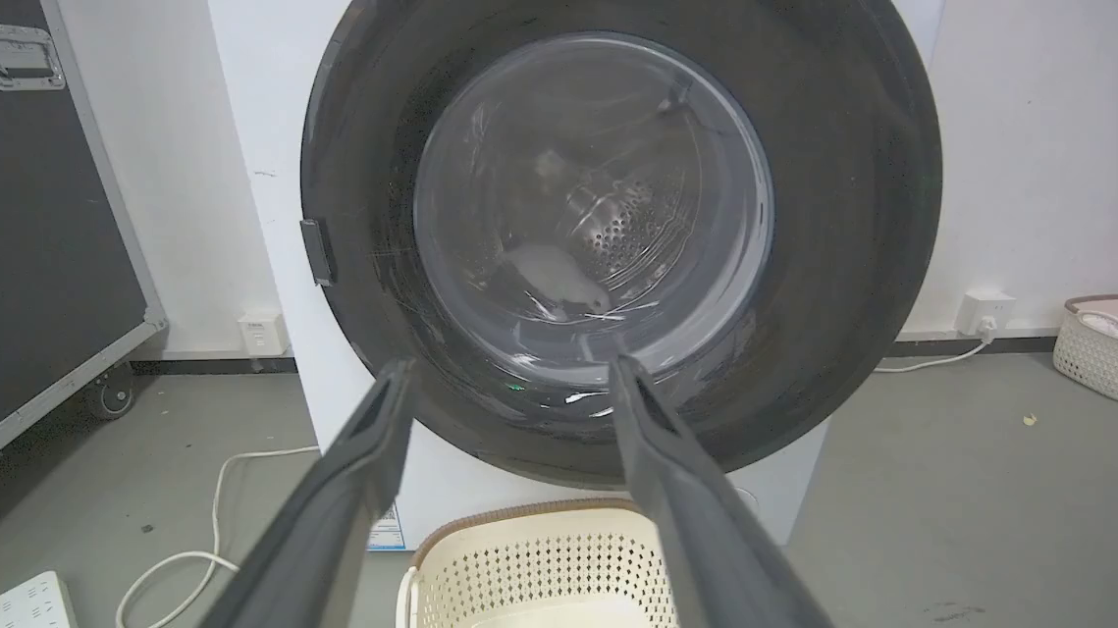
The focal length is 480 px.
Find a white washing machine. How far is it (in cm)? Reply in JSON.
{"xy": [581, 180], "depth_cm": 46.9}
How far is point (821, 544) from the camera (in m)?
0.683
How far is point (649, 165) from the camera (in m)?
0.456
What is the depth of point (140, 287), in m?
1.066
